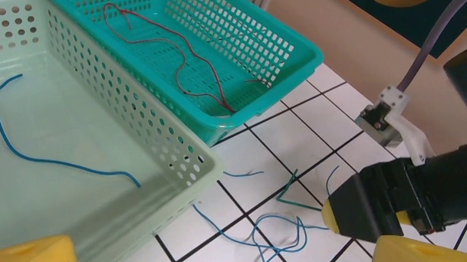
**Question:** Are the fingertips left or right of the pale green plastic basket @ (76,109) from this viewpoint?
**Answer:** right

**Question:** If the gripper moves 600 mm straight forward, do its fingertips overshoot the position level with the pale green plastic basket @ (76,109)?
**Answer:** yes

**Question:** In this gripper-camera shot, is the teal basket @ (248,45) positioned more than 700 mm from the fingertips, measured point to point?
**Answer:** no

